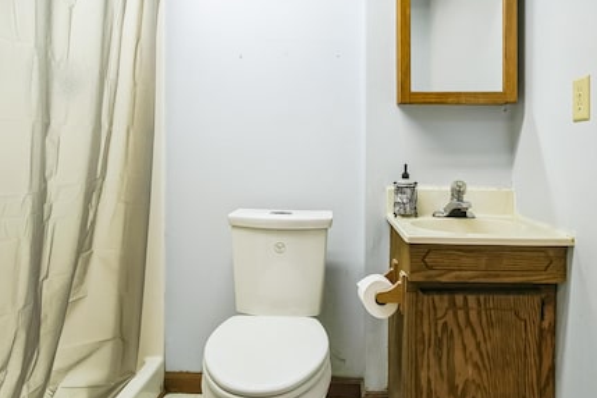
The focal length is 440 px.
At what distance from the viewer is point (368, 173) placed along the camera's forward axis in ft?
5.66

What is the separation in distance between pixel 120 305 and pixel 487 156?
1480 millimetres

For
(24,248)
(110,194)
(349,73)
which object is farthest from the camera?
(349,73)

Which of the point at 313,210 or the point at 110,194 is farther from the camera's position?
the point at 313,210

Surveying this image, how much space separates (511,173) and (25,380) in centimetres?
168

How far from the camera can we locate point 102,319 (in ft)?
4.97

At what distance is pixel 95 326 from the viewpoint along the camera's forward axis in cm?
149

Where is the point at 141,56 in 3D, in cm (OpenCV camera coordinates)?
(-58, -53, 167)

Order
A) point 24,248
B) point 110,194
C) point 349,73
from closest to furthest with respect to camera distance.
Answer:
point 24,248, point 110,194, point 349,73

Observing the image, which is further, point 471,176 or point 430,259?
point 471,176

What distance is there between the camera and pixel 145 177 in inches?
68.1

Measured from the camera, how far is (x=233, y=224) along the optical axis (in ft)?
5.45

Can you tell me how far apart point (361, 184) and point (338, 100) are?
37 cm

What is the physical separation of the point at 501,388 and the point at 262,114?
1.36m

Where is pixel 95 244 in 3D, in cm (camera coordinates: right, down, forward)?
(-63, 14, 143)

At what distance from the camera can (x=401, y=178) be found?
1.70m

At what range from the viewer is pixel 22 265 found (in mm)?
1072

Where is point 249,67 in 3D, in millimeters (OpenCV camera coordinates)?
(-203, -561, 1890)

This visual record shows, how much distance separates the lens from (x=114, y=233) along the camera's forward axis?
5.08 ft

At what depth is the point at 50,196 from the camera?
3.77ft

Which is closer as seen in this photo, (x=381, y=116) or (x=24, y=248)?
(x=24, y=248)

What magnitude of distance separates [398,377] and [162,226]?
3.80ft

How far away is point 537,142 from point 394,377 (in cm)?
97
